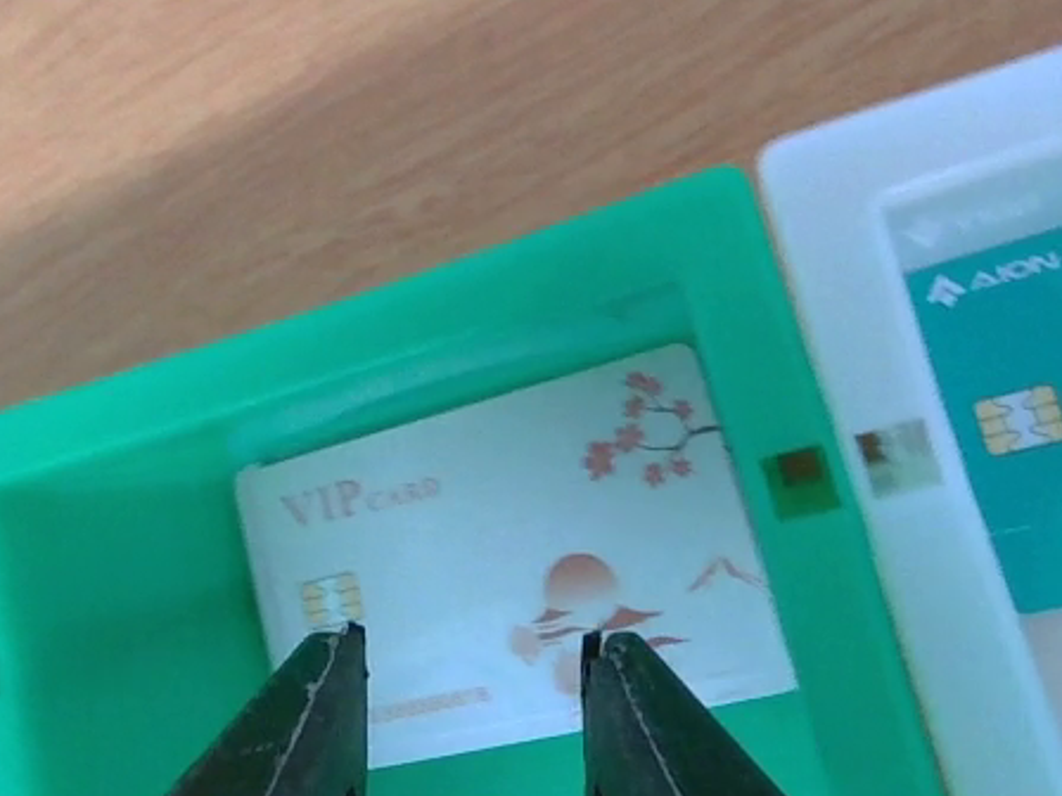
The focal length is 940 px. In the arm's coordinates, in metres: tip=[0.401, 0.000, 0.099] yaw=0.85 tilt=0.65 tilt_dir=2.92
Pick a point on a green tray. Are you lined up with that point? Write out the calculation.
Green tray: at (60, 534)
Going straight down, the gripper lands at: (605, 595)
Gap right in the picture ≈ -0.074 m
Gap up in the picture ≈ 0.011 m
Picture right, in the arm's axes = (cos(yaw), sin(yaw)) = (cos(0.85), sin(0.85)) = (0.660, 0.751)
Picture up, in the arm's axes = (-sin(yaw), cos(yaw)) = (-0.751, 0.660)
Move = gap right × picture right + gap up × picture up = -0.074 × (0.660, 0.751) + 0.011 × (-0.751, 0.660) = (-0.057, -0.048) m
Goal = tip + move = (0.401, 0.000) + (-0.057, -0.048) = (0.344, -0.048) m
Distance to move = √((-0.057)² + (-0.048)²) = 0.075 m
Lined up (within 0.02 m)? 0.075 ≥ 0.02, so no
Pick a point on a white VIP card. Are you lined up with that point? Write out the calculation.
White VIP card: at (508, 524)
Going straight down, the gripper lands at: (605, 595)
Gap right in the picture ≈ -0.016 m
Gap up in the picture ≈ 0.011 m
Picture right, in the arm's axes = (cos(yaw), sin(yaw)) = (cos(0.85), sin(0.85)) = (0.660, 0.751)
Picture up, in the arm's axes = (-sin(yaw), cos(yaw)) = (-0.751, 0.660)
Move = gap right × picture right + gap up × picture up = -0.016 × (0.660, 0.751) + 0.011 × (-0.751, 0.660) = (-0.019, -0.005) m
Goal = tip + move = (0.401, 0.000) + (-0.019, -0.005) = (0.382, -0.005) m
Distance to move = √((-0.019)² + (-0.005)²) = 0.01965 m
Lined up (within 0.02 m)? 0.01965 < 0.02, so yes
